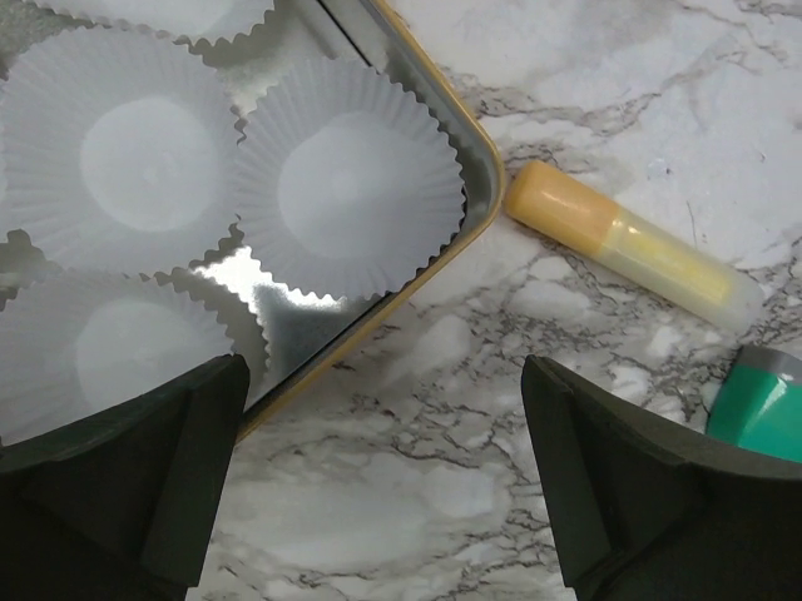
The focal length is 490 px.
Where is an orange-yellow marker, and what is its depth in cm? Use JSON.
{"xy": [546, 199], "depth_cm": 18.6}
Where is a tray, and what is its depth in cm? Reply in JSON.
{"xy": [313, 331], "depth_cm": 19.6}
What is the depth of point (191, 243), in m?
0.185
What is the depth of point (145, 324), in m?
0.186
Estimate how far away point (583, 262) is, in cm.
20.7
